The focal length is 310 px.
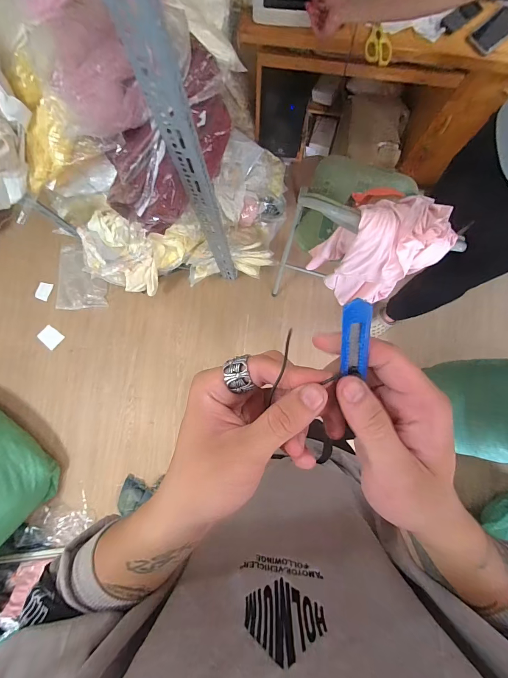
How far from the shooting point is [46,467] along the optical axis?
136.5cm

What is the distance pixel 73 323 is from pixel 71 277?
0.747ft

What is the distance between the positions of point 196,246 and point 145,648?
4.092 ft

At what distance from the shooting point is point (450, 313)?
4.825 feet

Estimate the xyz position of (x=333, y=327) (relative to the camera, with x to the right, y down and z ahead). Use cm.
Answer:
(39.3, -5.5, 152.1)

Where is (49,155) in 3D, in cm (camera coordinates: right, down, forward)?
(-43.2, -38.7, 65.4)

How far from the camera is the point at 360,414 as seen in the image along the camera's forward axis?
0.177m

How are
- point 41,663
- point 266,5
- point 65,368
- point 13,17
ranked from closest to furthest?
point 41,663
point 13,17
point 266,5
point 65,368

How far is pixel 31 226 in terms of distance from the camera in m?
1.535

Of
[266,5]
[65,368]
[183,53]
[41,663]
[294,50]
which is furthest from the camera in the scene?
[65,368]

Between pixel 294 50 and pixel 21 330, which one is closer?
pixel 294 50

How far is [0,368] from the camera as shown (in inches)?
57.95

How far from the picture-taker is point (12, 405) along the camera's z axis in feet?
4.819

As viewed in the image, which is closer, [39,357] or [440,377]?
[440,377]

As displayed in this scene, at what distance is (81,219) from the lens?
1152 millimetres

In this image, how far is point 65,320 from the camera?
149.4 centimetres

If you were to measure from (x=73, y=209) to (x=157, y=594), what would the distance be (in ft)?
4.171

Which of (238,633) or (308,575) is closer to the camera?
(238,633)

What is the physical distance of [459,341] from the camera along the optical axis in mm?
1469

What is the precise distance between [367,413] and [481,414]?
1058mm

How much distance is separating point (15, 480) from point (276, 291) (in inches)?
54.23

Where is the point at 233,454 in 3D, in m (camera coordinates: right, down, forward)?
(-0.012, 0.065, 0.175)

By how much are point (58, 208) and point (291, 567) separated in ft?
4.756
